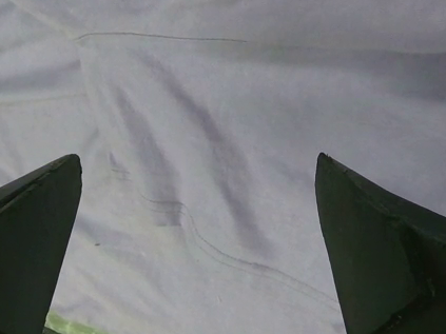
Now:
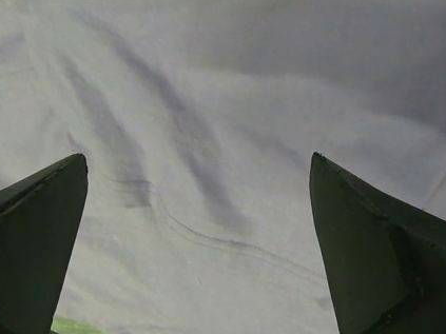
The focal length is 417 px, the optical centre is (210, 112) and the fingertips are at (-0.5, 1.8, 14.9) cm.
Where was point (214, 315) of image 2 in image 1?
[231, 332]
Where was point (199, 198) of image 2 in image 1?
[230, 222]
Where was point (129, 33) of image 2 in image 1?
[179, 71]
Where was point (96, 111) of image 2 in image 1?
[140, 136]
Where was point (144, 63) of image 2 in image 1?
[191, 98]
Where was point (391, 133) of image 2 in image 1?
[411, 176]
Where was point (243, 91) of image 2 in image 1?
[278, 129]
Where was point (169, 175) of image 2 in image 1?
[202, 199]
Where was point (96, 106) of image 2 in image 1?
[141, 133]
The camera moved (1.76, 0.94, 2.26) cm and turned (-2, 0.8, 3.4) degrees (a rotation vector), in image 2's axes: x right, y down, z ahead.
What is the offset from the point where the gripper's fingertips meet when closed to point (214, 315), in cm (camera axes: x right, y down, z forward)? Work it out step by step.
Match in image 1: (231, 332)
Lens distortion: small
Without the rotation = (231, 332) rotated by (2, -0.8, -3.4) degrees = (237, 312)
Shift in x = 237 − 214 = 23 px
Pixels from centre = 237 − 210 = 27 px
Depth = (focal length × move right − pixels from centre × move ahead) ÷ shift = (417 × 1.76 − 27 × 2.26) ÷ 23 = (733.92 − 61.02) ÷ 23 = 672.9 ÷ 23 = 29.3 cm
Right of the camera = (x − centre x) × depth ÷ focal length = (214 − 210) × 29.3 ÷ 417 = 0.3 cm
Down from the camera = (y − centre y) × depth ÷ focal length = (315 − 112) × 29.3 ÷ 417 = 14.3 cm
Offset = (right, down, depth) − fingertips = (0.3, 14.3, 29.3) − (-0.5, 1.8, 14.9) = (0.8, 12.5, 14.4) cm
Would closing now pinch that exact spot? no
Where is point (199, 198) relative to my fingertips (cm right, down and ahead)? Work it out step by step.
Match in image 1: (230, 222)
Lens distortion: small
Without the rotation = (230, 222) rotated by (2, -0.8, -3.4) degrees = (230, 205)
Shift in x = 230 − 199 = 31 px
Pixels from centre = 230 − 210 = 20 px
Depth = (focal length × move right − pixels from centre × move ahead) ÷ shift = (417 × 1.76 − 20 × 2.26) ÷ 31 = (733.92 − 45.2) ÷ 31 = 688.72 ÷ 31 = 22.2 cm
Right of the camera = (x − centre x) × depth ÷ focal length = (199 − 210) × 22.2 ÷ 417 = -0.6 cm
Down from the camera = (y − centre y) × depth ÷ focal length = (198 − 112) × 22.2 ÷ 417 = 4.6 cm
Offset = (right, down, depth) − fingertips = (-0.6, 4.6, 22.2) − (-0.5, 1.8, 14.9) = (-0.1, 2.8, 7.3) cm
Would closing now pinch that exact spot? no
